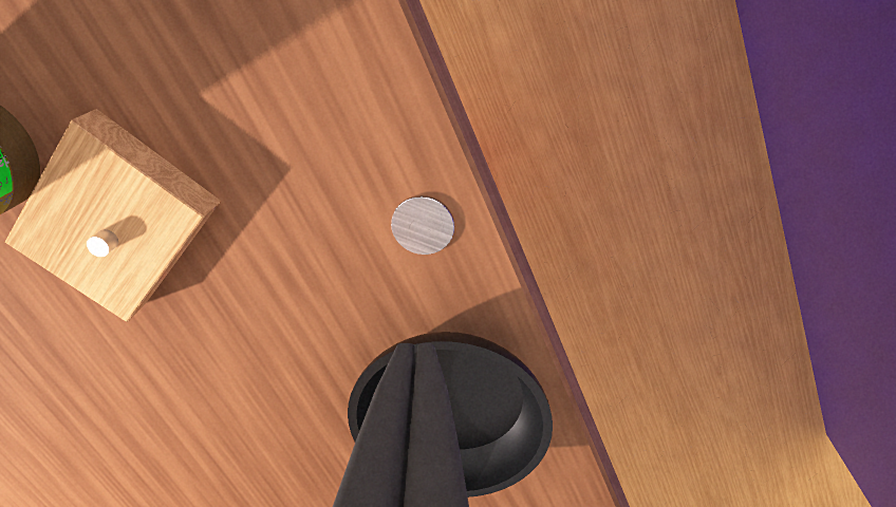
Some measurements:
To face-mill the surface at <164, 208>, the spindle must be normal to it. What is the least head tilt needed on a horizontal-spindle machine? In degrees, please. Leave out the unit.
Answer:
90
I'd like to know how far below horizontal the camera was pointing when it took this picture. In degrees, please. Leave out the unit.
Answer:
62
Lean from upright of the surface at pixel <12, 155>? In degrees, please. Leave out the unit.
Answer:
1
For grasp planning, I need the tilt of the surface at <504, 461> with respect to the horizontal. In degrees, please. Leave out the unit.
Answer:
65
